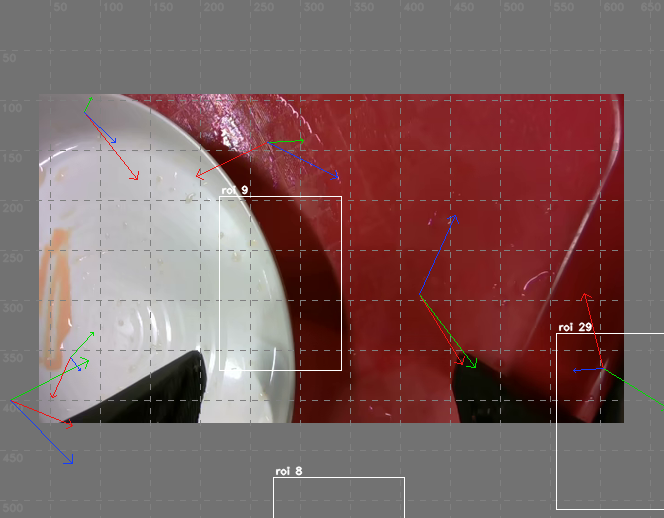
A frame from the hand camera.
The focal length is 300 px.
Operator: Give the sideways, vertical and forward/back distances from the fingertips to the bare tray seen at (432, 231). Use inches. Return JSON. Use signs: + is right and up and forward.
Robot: {"right_in": 1.4, "up_in": 1.5, "forward_in": 0.8}
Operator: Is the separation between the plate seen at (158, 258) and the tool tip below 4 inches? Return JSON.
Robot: {"answer": true}
